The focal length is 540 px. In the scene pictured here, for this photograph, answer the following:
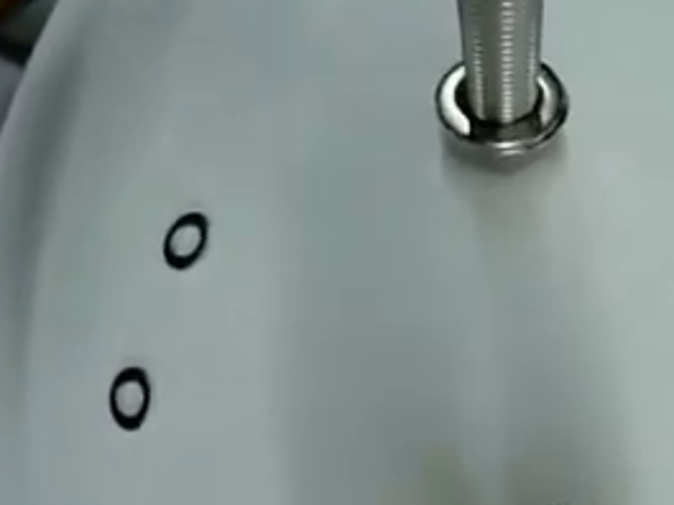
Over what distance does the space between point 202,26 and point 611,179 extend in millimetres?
182

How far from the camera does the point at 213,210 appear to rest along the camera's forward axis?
0.176 meters

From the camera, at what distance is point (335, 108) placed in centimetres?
17.8

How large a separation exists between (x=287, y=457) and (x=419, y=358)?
0.044 meters

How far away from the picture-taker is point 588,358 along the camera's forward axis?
122 millimetres

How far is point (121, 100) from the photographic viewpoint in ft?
0.723

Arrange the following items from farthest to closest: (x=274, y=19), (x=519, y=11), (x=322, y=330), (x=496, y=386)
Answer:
(x=274, y=19), (x=322, y=330), (x=496, y=386), (x=519, y=11)

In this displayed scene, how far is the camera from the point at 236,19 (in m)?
0.218

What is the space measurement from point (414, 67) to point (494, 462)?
128 millimetres

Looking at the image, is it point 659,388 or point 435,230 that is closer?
point 659,388

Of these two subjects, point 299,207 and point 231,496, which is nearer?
point 231,496

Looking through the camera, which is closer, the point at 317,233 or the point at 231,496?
the point at 231,496

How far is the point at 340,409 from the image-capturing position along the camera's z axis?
0.137 metres

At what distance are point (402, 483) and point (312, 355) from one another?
41mm

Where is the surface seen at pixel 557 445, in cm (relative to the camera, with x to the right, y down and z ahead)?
(5.2, 4.6, 11.6)

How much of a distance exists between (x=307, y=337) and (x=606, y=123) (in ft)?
0.355

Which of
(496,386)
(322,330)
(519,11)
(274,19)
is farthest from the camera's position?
(274,19)

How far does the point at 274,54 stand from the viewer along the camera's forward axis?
0.199m

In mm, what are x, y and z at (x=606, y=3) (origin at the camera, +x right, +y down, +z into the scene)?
(90, -97, 168)

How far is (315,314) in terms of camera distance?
15.0cm

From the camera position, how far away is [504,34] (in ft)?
0.362

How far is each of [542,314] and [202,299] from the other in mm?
100

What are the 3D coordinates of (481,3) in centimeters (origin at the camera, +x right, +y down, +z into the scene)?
(2.7, -5.4, 10.6)
